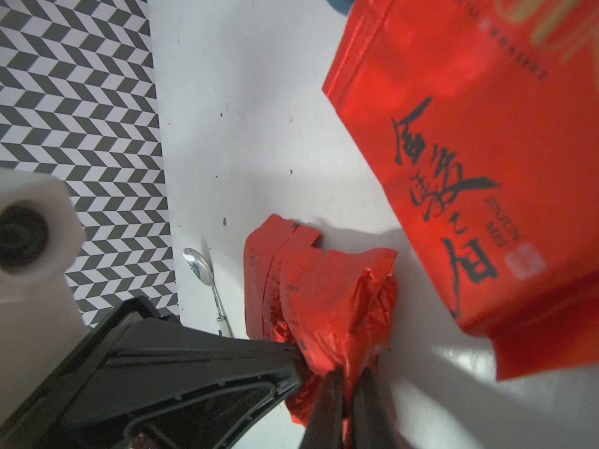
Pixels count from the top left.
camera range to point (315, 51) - 0.118 m.
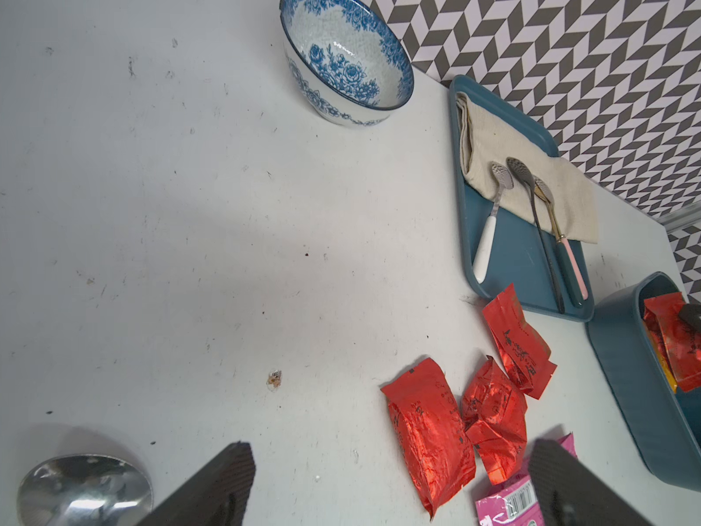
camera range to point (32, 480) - 0.144 m.
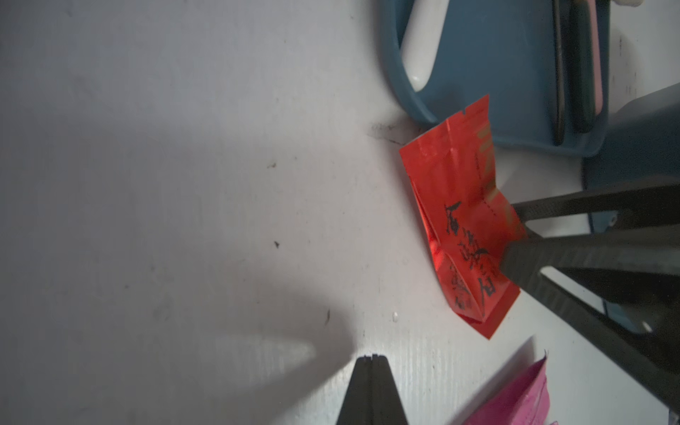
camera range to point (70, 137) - 0.063 m.
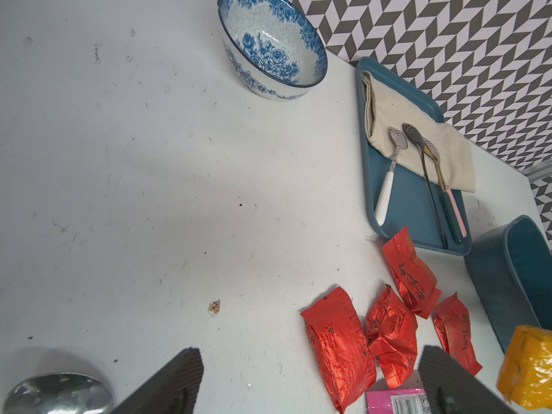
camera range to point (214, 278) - 0.208 m.
